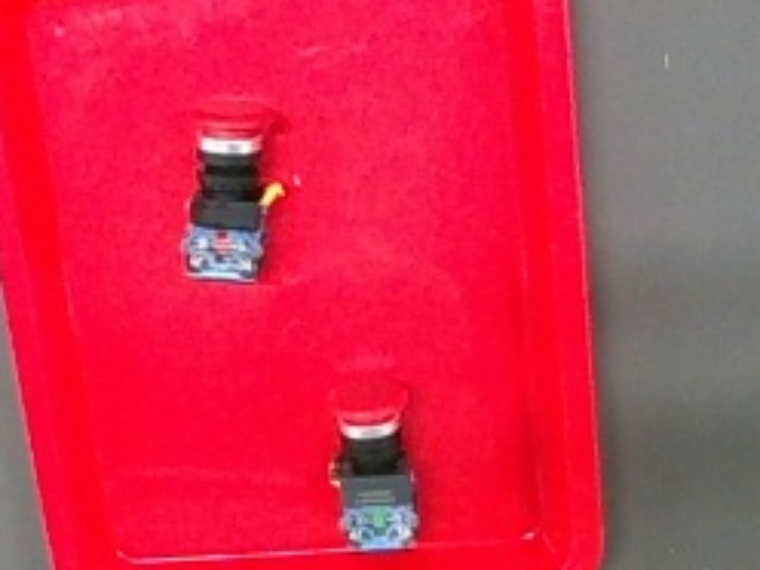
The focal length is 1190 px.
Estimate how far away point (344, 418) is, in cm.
55.3
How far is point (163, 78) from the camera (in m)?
0.55
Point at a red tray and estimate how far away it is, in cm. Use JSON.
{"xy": [396, 29], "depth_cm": 52.8}
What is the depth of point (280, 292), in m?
0.56
